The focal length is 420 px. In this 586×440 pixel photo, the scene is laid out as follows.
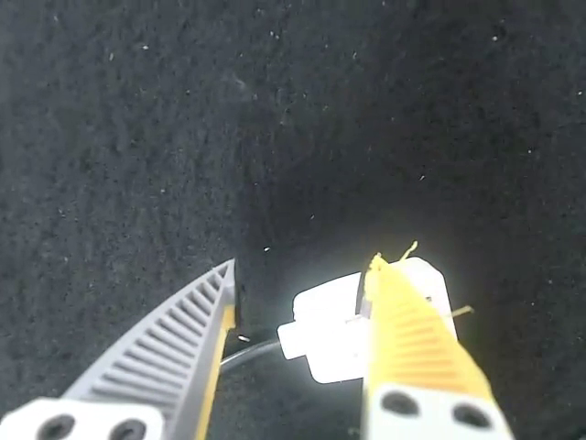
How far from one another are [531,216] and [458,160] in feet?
0.120

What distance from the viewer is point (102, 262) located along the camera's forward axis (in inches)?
5.60

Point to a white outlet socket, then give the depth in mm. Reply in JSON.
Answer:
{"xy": [339, 335], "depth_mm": 135}

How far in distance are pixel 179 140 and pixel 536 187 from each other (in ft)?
0.430

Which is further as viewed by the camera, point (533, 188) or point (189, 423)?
point (533, 188)

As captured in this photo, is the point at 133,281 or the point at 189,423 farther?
the point at 133,281

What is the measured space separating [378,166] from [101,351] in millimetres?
117

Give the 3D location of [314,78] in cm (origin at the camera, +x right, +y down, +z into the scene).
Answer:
(1.1, -4.6, 14.2)

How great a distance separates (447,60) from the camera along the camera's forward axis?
0.481 feet

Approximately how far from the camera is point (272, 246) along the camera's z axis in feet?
0.487

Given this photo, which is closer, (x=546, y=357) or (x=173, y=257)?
(x=173, y=257)

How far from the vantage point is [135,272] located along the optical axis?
14.4 cm

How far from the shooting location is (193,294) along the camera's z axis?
10.5 cm

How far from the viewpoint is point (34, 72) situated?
0.433ft

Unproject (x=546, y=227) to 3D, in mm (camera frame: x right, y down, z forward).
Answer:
(100, 5, 158)

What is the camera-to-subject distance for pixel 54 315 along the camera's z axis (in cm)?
14.3

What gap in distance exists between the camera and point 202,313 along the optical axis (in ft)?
0.326

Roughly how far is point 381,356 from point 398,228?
0.071 m
